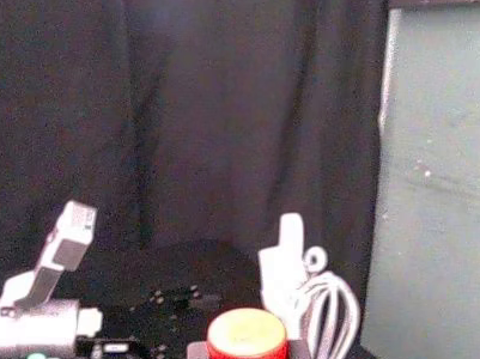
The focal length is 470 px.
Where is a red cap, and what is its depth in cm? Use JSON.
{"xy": [247, 345], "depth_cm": 15.3}
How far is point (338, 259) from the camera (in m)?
1.012
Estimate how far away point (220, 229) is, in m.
0.987
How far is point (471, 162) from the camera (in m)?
0.789
